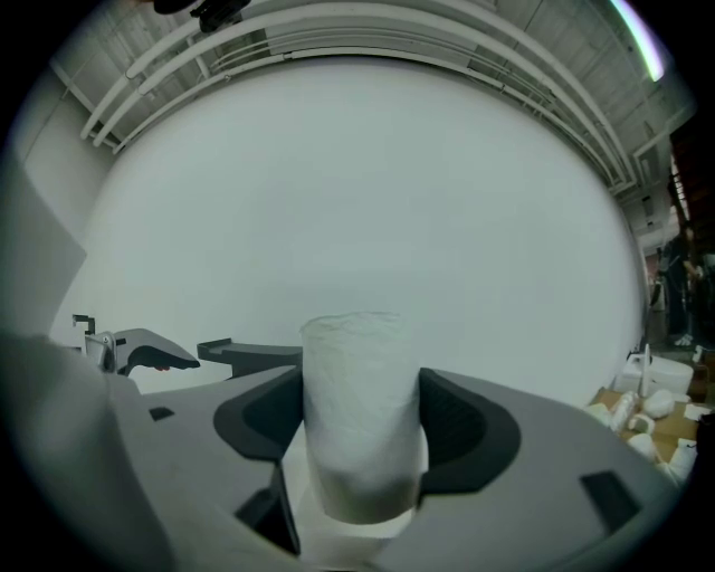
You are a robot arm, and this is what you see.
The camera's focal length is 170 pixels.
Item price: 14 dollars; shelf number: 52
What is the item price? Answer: The item price is 14 dollars.
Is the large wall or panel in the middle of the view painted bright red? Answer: No, it is a plain pale white or grey.
Which would the camera see as farther away: the spot @ (355, 369) or the spot at (446, 203)? Return JSON. Answer: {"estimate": "spot at (446, 203)"}
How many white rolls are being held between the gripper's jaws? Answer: There is one white roll between the jaws.
Range to the spot at (393, 181)? [centimeters] Return JSON. Answer: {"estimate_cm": 31.2}
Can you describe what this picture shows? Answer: A fisheye view shows a grey gripper with dark pads holding a white cylindrical roll in front of a large plain pale surface, with pipes overhead and a cluttered area of white items at the right.
